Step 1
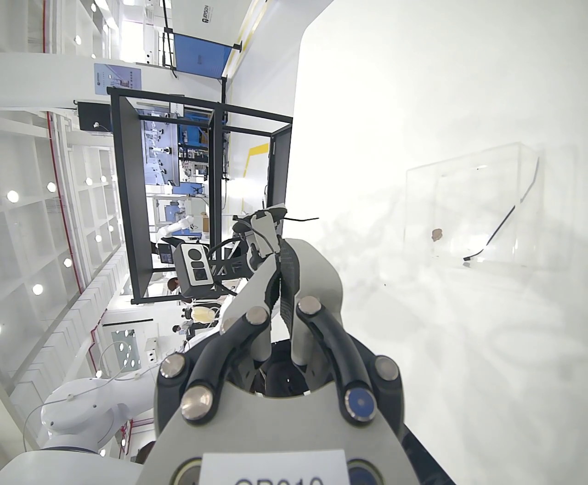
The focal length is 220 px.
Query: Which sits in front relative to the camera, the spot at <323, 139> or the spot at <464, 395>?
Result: spot at <464, 395>
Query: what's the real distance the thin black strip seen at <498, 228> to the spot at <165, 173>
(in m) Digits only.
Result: 4.59
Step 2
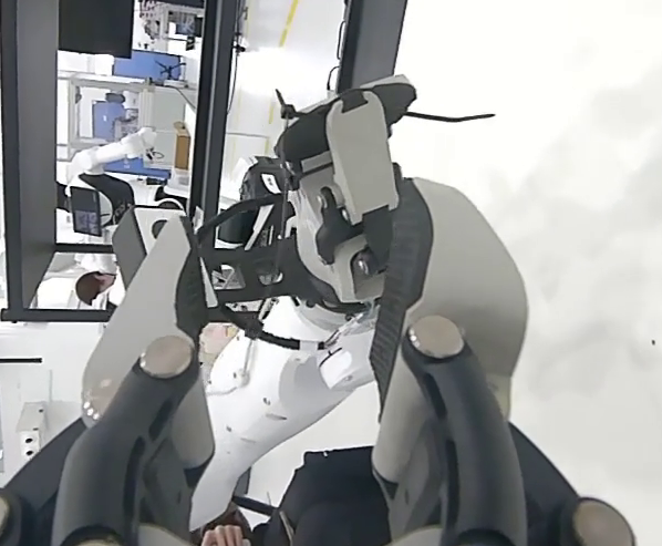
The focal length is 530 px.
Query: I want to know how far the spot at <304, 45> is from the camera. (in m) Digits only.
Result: 2.85
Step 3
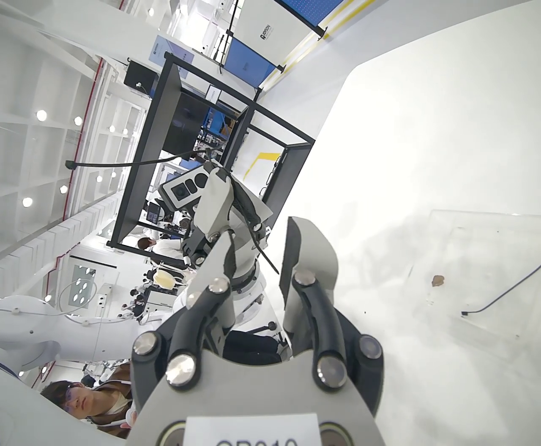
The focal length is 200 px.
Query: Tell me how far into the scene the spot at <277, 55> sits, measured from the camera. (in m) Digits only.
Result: 3.02
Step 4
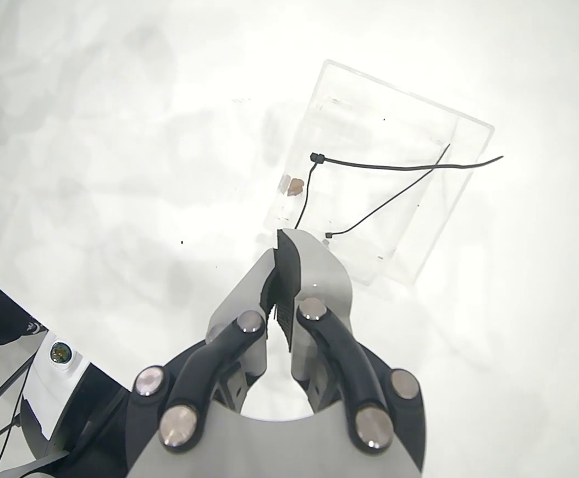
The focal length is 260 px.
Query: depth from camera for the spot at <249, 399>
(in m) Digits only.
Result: 0.23
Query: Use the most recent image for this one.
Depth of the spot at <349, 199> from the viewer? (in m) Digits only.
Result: 0.19
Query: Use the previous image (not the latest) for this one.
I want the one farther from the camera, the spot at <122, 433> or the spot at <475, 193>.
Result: spot at <122, 433>
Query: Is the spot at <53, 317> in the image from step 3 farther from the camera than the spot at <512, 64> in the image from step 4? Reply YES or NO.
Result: YES
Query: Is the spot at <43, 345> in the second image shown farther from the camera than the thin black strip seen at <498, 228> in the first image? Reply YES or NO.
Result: YES
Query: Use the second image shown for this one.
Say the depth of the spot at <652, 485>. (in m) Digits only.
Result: 0.29
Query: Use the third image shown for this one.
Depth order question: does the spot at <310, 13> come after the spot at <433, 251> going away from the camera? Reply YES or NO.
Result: YES
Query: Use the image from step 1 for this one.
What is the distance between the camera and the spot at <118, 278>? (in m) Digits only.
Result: 4.73
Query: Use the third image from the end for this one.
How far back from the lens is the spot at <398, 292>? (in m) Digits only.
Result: 0.10
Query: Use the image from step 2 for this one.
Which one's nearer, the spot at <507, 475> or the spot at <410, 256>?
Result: spot at <507, 475>
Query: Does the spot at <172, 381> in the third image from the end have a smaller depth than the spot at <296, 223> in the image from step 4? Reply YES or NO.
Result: YES
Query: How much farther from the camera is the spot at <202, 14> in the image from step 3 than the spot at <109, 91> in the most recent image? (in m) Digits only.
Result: 3.93
